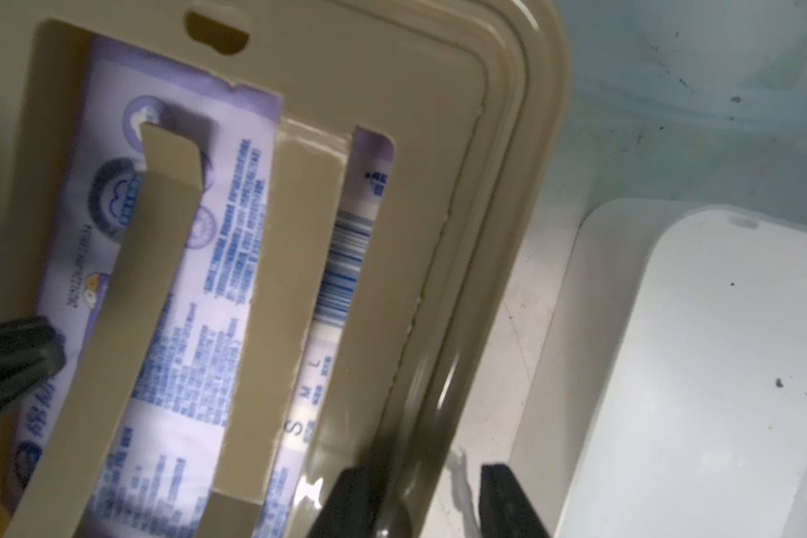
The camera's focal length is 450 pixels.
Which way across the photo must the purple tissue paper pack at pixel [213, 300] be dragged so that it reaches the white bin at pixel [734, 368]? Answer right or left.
Right.
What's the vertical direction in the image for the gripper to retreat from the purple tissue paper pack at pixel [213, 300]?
Down.
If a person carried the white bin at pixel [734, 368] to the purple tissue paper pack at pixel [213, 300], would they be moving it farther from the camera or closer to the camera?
Closer.
